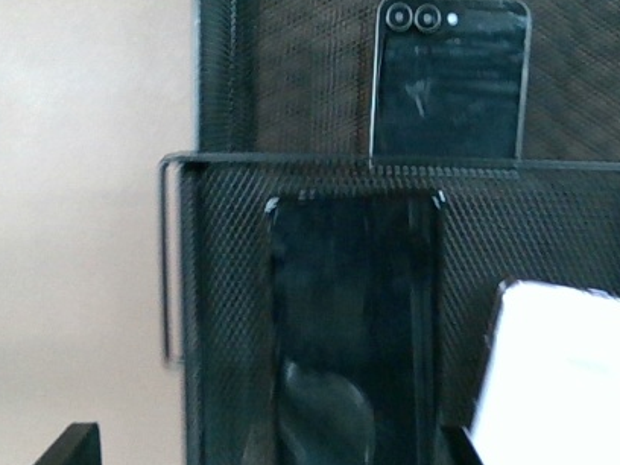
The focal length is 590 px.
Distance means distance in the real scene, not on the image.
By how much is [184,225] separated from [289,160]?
0.164 ft

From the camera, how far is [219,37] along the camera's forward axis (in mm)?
266

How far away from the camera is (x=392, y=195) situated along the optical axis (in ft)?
0.788

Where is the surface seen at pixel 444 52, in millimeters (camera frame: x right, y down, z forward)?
(63, -84, 273)

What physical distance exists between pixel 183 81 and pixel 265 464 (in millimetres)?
224

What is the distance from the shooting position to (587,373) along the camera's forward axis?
0.231 meters

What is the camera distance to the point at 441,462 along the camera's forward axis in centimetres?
14.0

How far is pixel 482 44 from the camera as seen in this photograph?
0.891 feet

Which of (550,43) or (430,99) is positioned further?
(550,43)

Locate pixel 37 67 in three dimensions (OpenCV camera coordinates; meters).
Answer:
(-0.168, -0.101, 0.359)

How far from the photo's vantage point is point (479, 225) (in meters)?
0.360

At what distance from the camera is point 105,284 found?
38.1 cm

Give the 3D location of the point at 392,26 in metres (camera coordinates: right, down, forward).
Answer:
(0.038, -0.095, 0.270)

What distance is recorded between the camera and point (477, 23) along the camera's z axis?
27.0cm

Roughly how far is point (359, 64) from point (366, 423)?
206 millimetres

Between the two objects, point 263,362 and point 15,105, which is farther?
point 15,105

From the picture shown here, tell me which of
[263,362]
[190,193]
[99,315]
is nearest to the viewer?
[190,193]

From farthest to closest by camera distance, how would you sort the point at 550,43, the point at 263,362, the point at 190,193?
the point at 550,43
the point at 263,362
the point at 190,193

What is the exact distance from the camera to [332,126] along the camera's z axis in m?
0.358

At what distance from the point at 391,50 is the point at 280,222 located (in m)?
0.100

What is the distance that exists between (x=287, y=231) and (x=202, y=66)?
7.5cm

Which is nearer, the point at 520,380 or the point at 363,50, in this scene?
the point at 520,380

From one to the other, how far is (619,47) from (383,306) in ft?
0.746
